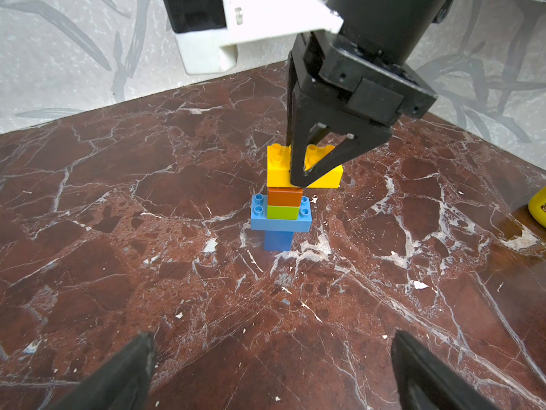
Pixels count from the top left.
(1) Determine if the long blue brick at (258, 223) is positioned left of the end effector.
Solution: yep
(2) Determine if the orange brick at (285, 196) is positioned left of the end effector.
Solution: nope
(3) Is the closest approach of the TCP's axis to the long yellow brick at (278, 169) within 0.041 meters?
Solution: yep
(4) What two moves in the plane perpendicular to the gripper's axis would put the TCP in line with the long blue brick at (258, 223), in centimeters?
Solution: 1.5 left, 3.6 down
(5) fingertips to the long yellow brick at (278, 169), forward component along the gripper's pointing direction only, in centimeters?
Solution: 13.0
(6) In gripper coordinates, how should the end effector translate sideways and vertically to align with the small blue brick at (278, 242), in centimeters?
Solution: 0.6 right, 6.8 down
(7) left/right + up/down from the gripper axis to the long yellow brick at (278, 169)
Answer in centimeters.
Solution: 0.5 right, 2.6 up
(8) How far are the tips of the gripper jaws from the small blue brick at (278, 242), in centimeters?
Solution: 18.1
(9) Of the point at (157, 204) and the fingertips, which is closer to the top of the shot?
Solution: the point at (157, 204)
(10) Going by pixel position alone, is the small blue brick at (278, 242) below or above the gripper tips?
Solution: above
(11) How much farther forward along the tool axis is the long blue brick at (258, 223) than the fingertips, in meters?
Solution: 0.152
